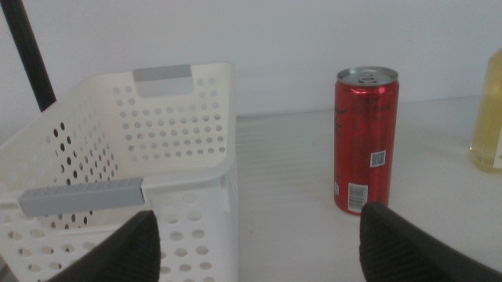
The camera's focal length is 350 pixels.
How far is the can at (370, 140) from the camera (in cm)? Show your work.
True size: about 5.5 cm
Edges: (334, 140), (393, 141)
Apparent size = sqrt((393 - 334)^2 + (141 - 140)^2) = 59 px
Depth = focal length * true size / apparent size = 350 * 5.5 / 59 = 32.6 cm
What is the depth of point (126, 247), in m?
0.091
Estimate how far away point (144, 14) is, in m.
0.563
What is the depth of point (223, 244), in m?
0.260
